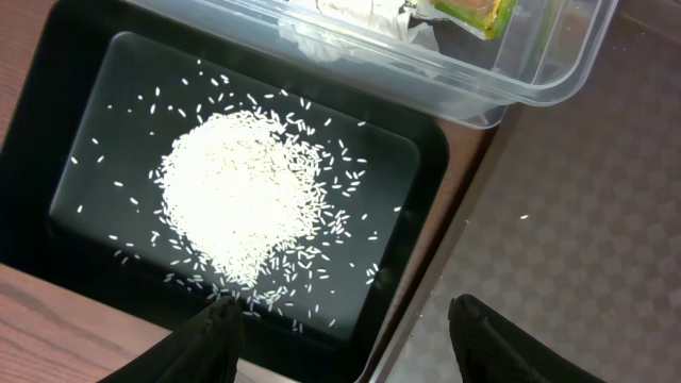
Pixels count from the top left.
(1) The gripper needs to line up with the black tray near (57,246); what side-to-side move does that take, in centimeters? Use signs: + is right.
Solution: -21.8
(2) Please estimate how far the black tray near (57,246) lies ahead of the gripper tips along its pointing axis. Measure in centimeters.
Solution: 14.5
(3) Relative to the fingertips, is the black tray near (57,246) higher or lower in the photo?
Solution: higher
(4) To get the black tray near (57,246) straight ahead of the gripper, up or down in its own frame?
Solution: down
